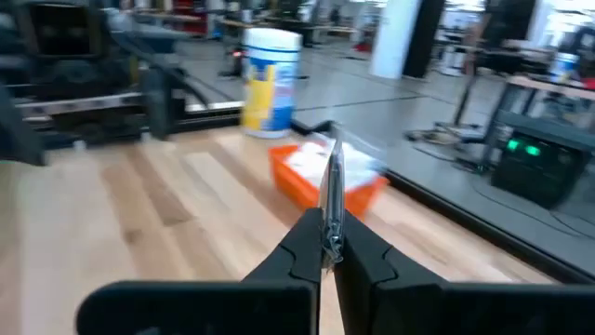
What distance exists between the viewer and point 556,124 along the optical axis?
2460 millimetres

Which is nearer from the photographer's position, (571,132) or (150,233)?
(150,233)

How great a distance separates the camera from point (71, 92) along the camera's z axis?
9.72 inches

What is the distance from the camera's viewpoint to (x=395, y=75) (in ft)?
19.35

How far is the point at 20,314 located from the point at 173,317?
32.1 cm

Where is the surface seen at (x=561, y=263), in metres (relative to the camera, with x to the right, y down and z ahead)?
(0.325, 0.116, 0.369)

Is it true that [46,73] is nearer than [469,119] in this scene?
Yes

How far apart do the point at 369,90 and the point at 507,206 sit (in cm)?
322.2

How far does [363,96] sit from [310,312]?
4.97 metres

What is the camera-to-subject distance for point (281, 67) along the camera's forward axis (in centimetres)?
58.5

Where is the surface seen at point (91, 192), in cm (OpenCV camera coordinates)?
(-28.4, 3.2, 41.3)

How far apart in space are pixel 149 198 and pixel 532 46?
128.42 inches

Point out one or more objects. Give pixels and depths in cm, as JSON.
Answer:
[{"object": "slim silvery sachet", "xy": [332, 190], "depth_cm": 9.3}]

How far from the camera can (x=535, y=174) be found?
239.0cm

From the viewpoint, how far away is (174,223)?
375mm

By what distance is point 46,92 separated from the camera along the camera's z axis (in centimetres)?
24.0

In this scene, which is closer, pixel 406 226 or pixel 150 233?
pixel 150 233

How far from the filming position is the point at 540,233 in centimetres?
202.5
